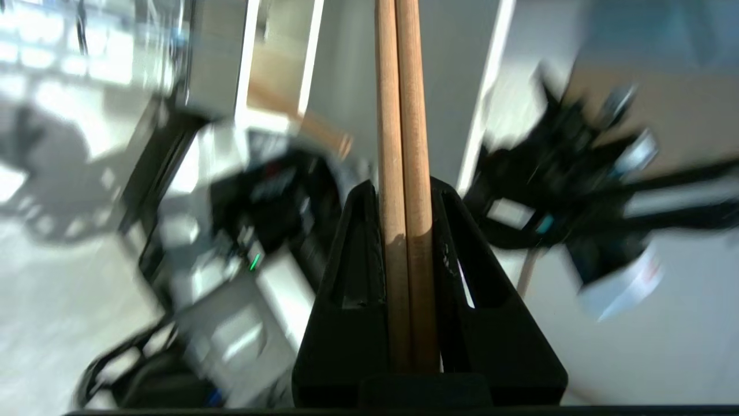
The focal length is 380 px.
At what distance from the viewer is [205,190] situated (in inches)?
27.80

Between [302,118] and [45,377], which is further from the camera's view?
[45,377]

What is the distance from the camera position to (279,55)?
0.41 m

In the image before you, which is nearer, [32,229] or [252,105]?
[252,105]

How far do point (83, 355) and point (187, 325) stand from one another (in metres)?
0.62

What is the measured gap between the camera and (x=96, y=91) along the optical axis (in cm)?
76.2

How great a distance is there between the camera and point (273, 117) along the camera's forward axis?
40.5cm

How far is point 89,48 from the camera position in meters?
0.74

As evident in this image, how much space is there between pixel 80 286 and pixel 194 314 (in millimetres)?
564

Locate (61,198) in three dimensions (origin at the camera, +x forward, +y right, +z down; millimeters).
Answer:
(781, -632, -28)

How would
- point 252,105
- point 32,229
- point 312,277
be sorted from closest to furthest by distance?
point 252,105
point 312,277
point 32,229

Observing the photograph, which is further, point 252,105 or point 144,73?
point 144,73

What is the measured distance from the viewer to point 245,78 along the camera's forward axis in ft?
1.21

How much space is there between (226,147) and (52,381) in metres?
0.68

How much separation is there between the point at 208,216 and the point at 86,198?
12.29 inches

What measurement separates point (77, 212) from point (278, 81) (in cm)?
66.5

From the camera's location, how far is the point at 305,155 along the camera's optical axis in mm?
815

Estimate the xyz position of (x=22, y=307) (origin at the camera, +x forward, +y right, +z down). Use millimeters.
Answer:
(786, -716, 200)

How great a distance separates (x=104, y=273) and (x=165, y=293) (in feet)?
0.79

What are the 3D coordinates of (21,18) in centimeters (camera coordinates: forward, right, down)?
(66.9, -60.7, -33.9)

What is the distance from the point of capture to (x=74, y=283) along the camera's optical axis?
837mm

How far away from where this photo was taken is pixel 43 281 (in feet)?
2.62

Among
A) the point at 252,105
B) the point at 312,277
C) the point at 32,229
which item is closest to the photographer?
the point at 252,105
